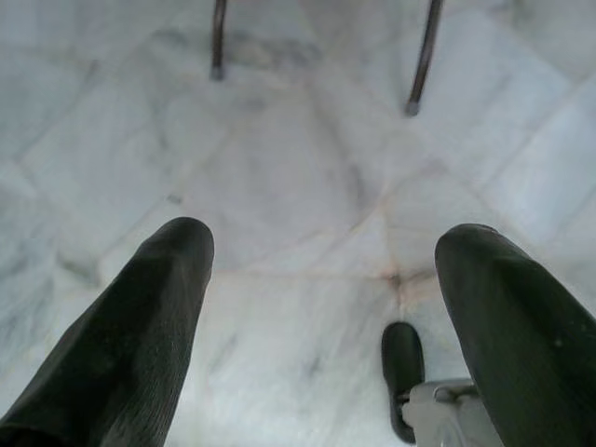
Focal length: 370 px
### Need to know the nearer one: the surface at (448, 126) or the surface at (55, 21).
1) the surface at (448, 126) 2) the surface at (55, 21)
1

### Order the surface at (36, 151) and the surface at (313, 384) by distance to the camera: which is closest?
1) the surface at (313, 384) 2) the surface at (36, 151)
1

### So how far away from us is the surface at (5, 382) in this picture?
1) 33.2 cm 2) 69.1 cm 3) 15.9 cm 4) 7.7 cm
2

